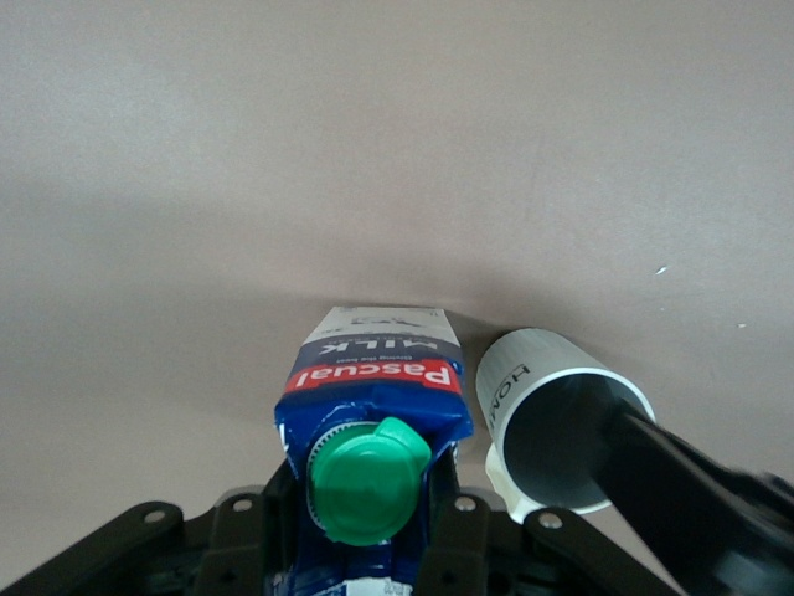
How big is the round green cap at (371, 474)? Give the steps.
True size ≈ 3.0 cm
Endpoints: (359, 424), (386, 538)
Size in the image = sqrt((386 - 359)^2 + (538 - 424)^2) = 117 px
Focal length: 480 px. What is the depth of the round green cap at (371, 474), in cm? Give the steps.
Distance = focal length * true size / size in the image = 480 * 3.0 / 117 = 12.3 cm
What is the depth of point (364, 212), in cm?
31.0
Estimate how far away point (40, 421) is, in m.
0.336
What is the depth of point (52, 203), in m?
0.309
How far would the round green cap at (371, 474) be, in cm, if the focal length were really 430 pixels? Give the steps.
Distance = focal length * true size / size in the image = 430 * 3.0 / 117 = 11.0 cm
